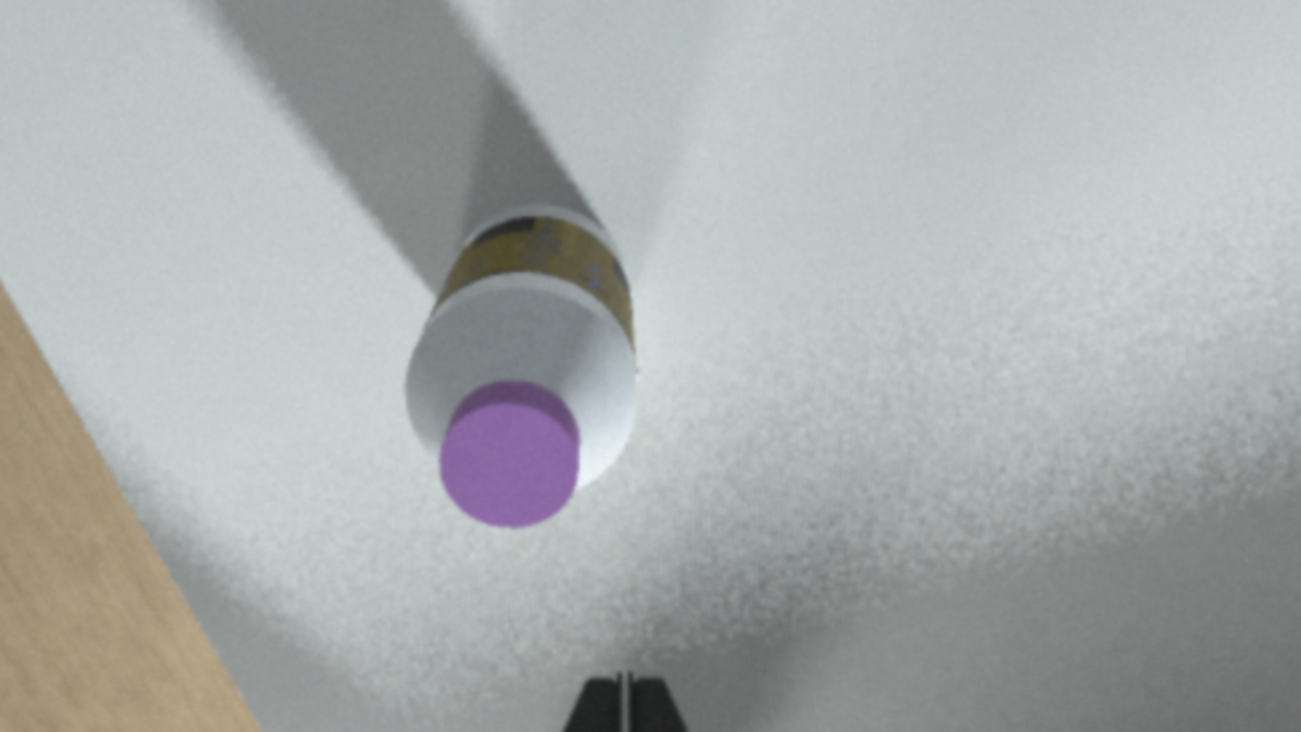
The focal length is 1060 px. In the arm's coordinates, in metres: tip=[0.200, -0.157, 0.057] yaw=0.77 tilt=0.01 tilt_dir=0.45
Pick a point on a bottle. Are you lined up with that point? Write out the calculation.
Bottle: pixel (527, 367)
Where the gripper would land: (616, 345)
Error right in the picture ≈ -0.019 m
Error up in the picture ≈ 0.002 m
Picture right, in the arm's axes = (cos(yaw), sin(yaw)) = (cos(0.77), sin(0.77)) = (0.718, 0.696)
Picture up, in the arm's axes = (-sin(yaw), cos(yaw)) = (-0.696, 0.718)
Move = error right * picture right + error up * picture up = -0.019 * (0.718, 0.696) + 0.002 * (-0.696, 0.718) = (-0.015, -0.012) m
Target = tip + move = (0.200, -0.157) + (-0.015, -0.012) = (0.185, -0.169) m
Distance to move = sqrt((-0.015)^2 + (-0.012)^2) = 0.019 m
Lined up (within 0.02 m)? 0.019 < 0.02, so yes
